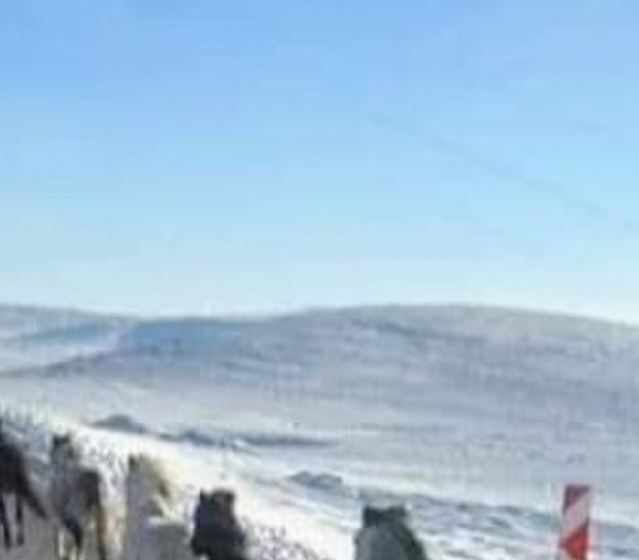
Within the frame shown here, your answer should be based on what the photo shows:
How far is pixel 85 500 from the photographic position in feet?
59.0

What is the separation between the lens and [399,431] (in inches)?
3109

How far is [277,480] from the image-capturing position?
42.0 metres

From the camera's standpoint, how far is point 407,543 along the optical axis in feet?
39.0

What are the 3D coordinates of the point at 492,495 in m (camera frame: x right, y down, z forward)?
(4.71, 5.87, 44.65)

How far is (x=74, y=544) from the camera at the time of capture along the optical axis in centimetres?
1848

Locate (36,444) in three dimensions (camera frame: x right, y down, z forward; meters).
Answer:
(-6.75, 3.92, 39.63)

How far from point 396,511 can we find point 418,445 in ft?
188

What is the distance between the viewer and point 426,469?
184 feet

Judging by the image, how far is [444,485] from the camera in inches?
1901

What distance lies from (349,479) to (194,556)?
3532 centimetres

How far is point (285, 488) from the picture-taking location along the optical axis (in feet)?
128

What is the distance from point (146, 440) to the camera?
55255 millimetres

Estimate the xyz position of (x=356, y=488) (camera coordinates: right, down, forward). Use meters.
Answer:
(0.95, 5.44, 42.79)
